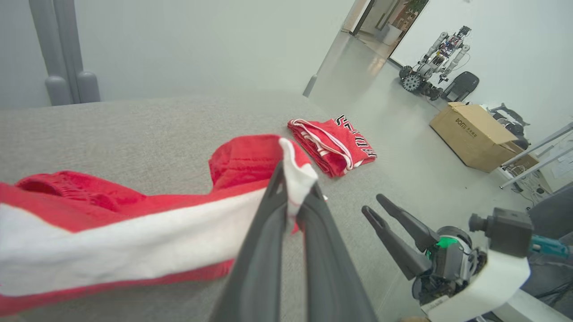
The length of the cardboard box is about 68 cm.
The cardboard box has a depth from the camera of 180 cm.
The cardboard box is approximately 47 cm in width.
